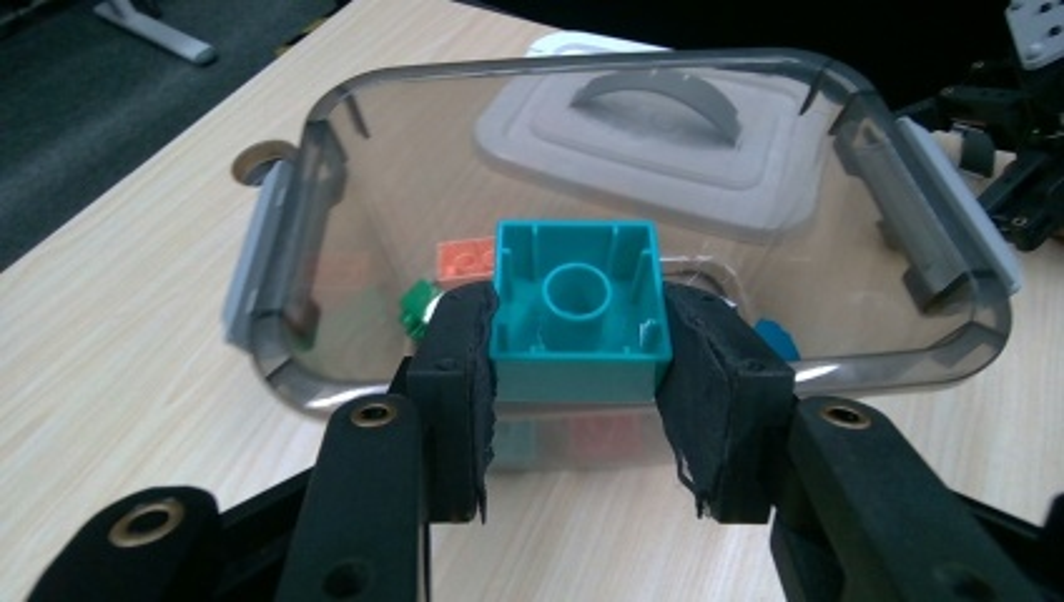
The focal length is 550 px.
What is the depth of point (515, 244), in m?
0.123
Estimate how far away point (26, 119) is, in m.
1.439
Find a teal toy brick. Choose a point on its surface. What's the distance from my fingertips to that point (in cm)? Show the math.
Where the fingertips would meet: pixel (577, 337), depth: about 11.4 cm
Teal toy brick: pixel (573, 259), depth: about 12.6 cm
Forward = object depth - fingertip depth = 12.6 - 11.4 = 1.2 cm
Right of the fingertips: about 0.0 cm
Down from the fingertips: about -1.7 cm
Distance = sqrt(forward^2 + right^2 + down^2) = sqrt(1.2^2 + 0.0^2 + (-1.7)^2) = 2.1 cm
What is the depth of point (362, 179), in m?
0.252
